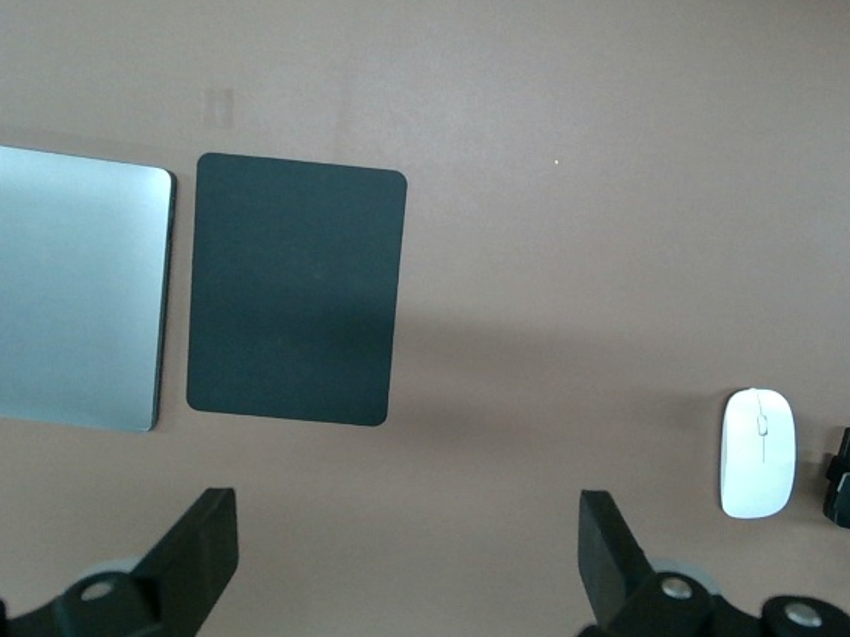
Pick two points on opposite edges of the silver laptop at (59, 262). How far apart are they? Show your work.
True span ≈ 20.7 cm
Endpoints: (48, 419), (68, 156)
Span in pixels = √((68 − 48)² + (419 − 156)²) = 264 px
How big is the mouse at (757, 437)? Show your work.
True span ≈ 11.0 cm
Endpoints: (757, 388), (757, 517)
Span in pixels = 517 − 388 = 129 px
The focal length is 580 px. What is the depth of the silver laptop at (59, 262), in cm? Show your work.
Distance from the camera = focal length × true span / span in pixels = 580 × 20.7 / 264 = 45.5 cm
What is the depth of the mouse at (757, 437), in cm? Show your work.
Distance from the camera = focal length × true span / span in pixels = 580 × 11.0 / 129 = 49.5 cm
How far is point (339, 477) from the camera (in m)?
0.479
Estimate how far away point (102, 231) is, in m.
0.440
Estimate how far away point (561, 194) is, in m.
0.458
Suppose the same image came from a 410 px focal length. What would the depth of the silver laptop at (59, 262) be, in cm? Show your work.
Distance from the camera = focal length × true span / span in pixels = 410 × 20.7 / 264 = 32.1 cm
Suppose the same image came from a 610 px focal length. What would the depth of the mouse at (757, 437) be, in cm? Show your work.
Distance from the camera = focal length × true span / span in pixels = 610 × 11.0 / 129 = 52.0 cm
